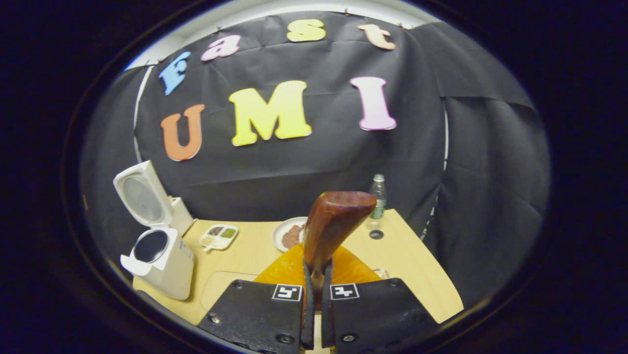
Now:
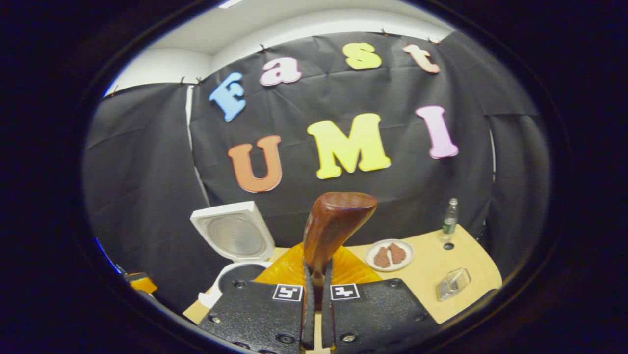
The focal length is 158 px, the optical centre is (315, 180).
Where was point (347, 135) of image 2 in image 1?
[267, 102]
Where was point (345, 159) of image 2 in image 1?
[261, 126]
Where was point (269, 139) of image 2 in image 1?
[194, 108]
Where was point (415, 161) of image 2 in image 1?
[341, 130]
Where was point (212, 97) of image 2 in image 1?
[161, 74]
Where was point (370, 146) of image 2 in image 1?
[290, 113]
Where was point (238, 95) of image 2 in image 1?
[180, 71]
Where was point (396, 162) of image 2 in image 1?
[318, 130]
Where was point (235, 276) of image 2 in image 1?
[147, 240]
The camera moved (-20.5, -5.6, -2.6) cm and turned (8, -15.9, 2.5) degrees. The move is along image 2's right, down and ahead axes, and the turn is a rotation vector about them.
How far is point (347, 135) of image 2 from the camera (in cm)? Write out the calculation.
In image 1: (267, 102)
Lens distortion: too large to triangulate
Depth ≈ 70.3 cm
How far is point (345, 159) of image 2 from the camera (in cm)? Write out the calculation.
In image 1: (261, 126)
Lens distortion: too large to triangulate
Depth ≈ 71.9 cm
